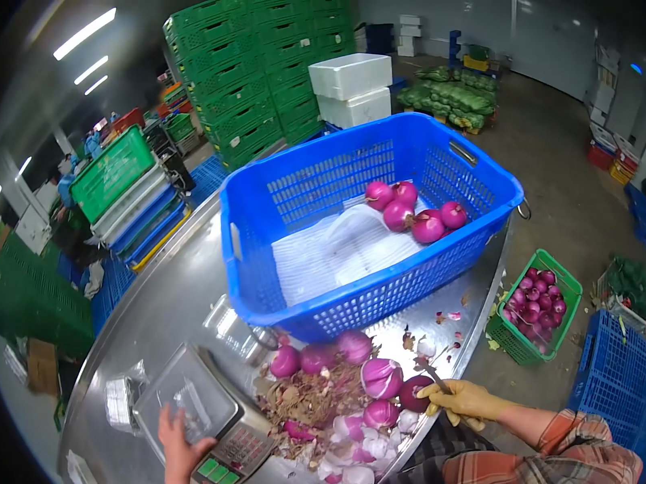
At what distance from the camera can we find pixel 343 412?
1.453 feet

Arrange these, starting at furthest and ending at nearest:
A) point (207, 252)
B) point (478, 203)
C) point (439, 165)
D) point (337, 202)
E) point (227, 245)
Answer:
point (207, 252), point (337, 202), point (439, 165), point (478, 203), point (227, 245)

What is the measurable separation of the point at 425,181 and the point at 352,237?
296 millimetres

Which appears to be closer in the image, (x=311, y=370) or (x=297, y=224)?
(x=311, y=370)

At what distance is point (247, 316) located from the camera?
338 mm

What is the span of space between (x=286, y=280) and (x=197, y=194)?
1.98 metres

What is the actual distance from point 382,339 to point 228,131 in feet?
6.41

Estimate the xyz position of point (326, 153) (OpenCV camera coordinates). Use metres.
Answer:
(0.006, -0.236, 0.632)

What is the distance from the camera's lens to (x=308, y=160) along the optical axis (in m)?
0.63

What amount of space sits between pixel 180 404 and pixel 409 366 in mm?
570

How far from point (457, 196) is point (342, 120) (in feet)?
5.75

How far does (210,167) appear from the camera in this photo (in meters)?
2.56

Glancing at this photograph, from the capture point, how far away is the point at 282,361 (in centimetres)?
51.5

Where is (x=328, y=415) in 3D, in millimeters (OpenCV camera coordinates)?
(2, 361, 426)

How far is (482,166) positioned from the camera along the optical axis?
46.7cm

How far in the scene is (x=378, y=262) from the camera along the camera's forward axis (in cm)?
67.2

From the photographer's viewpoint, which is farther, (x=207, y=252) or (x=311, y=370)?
(x=207, y=252)

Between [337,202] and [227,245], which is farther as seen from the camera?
[337,202]

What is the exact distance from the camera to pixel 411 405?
413mm

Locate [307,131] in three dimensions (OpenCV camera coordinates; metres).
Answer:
(-0.181, -1.157, 2.417)

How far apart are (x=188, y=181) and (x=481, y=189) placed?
2562mm

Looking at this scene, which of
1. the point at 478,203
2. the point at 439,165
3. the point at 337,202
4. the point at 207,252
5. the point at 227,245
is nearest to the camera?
the point at 227,245

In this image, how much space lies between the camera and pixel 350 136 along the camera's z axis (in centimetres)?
61.5
